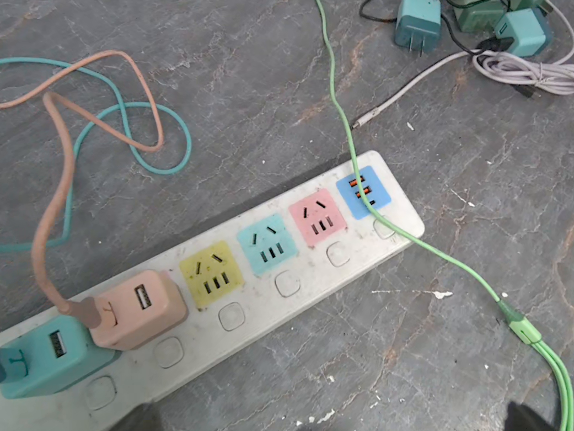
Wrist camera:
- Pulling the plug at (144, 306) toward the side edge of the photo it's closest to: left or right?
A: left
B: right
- A
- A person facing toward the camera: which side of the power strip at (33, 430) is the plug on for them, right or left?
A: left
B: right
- A
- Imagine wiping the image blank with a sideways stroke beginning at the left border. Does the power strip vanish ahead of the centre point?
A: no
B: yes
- B
